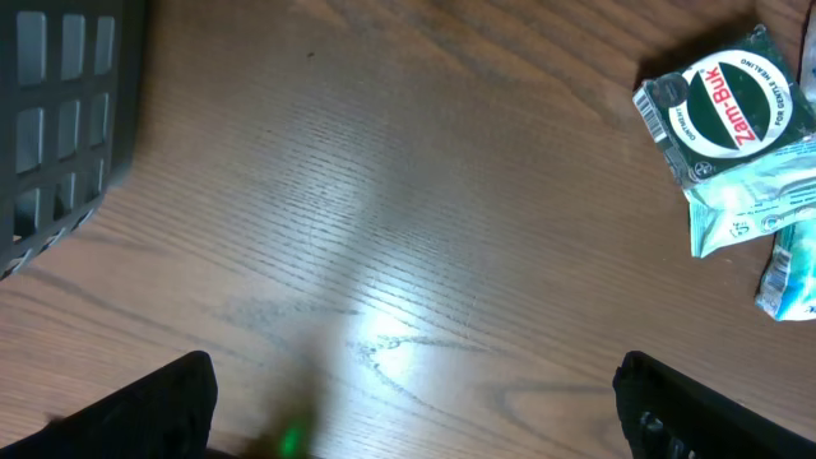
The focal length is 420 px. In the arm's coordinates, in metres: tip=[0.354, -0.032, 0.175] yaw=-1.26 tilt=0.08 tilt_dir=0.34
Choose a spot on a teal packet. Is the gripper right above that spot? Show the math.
Teal packet: pixel (786, 298)
Where the gripper would land: (410, 179)
Gap right in the picture ≈ 0.243 m
Gap up in the picture ≈ -0.068 m
Picture right, in the arm's axes = (cos(yaw), sin(yaw)) = (cos(-1.26), sin(-1.26)) = (0.306, -0.952)
Picture up, in the arm's axes = (-sin(yaw), cos(yaw)) = (0.952, 0.306)
Move = gap right × picture right + gap up × picture up = 0.243 × (0.306, -0.952) + (-0.068) × (0.952, 0.306) = (0.010, -0.252) m
Goal = tip + move = (0.354, -0.032) + (0.010, -0.252) = (0.364, -0.284) m
Length of the move = √(0.010² + (-0.252)²) = 0.252 m
Lined up (within 0.02 m)? 0.252 ≥ 0.02, so no
